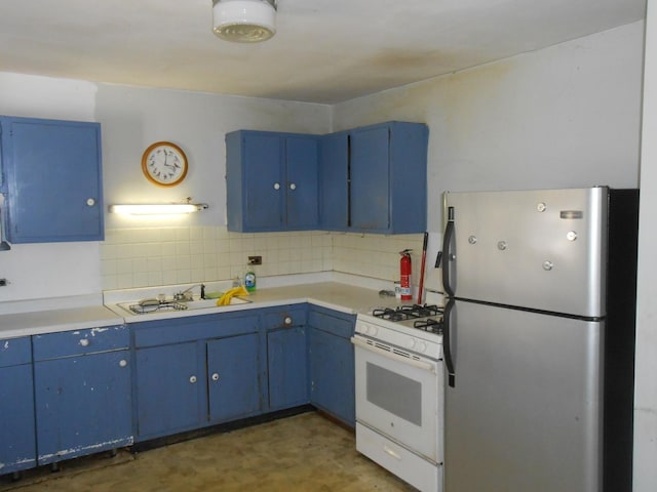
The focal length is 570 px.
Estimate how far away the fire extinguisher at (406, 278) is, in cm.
419.1
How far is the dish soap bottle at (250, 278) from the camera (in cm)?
465.2
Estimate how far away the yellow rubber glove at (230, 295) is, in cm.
435.2
